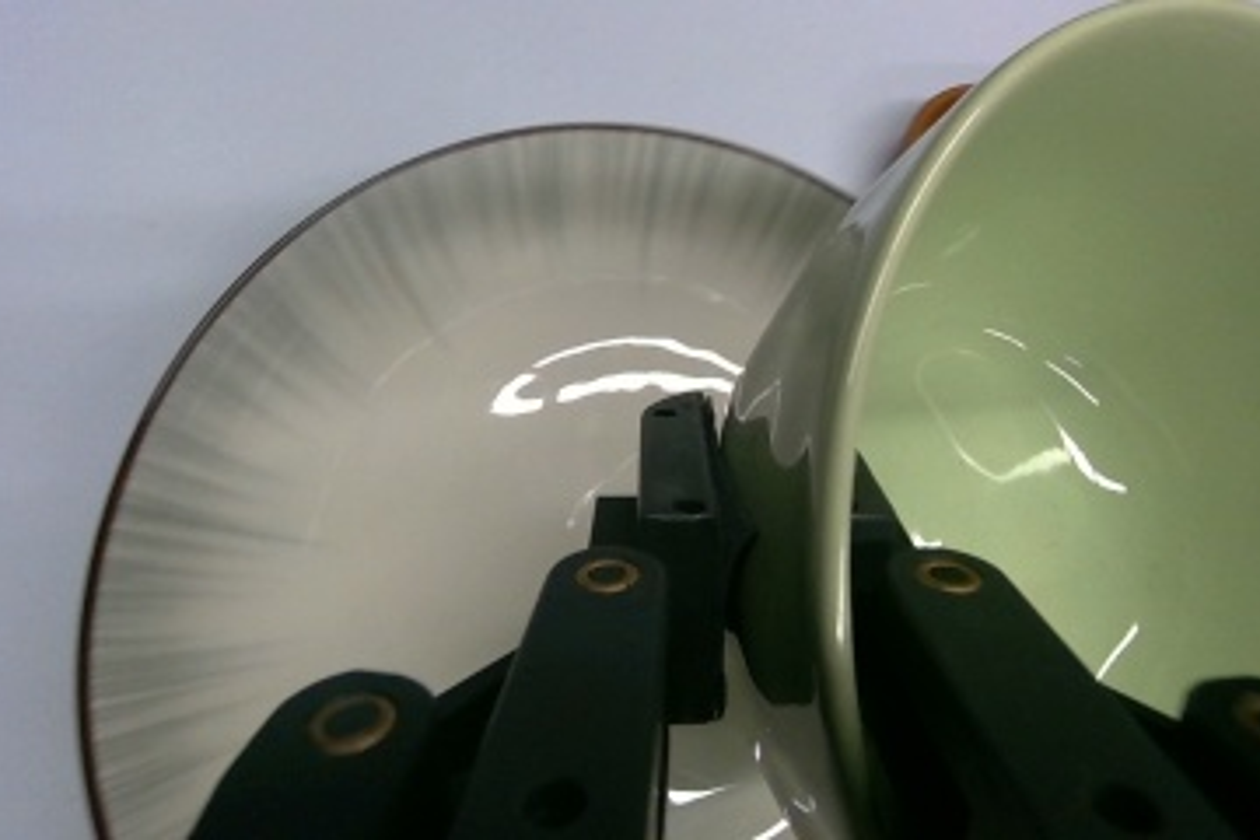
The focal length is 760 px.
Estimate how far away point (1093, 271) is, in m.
0.148
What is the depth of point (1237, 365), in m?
0.148
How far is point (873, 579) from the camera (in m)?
0.076
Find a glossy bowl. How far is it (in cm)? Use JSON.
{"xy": [1083, 330], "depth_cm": 15.9}
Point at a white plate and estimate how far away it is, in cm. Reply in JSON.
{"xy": [386, 439], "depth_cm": 14.6}
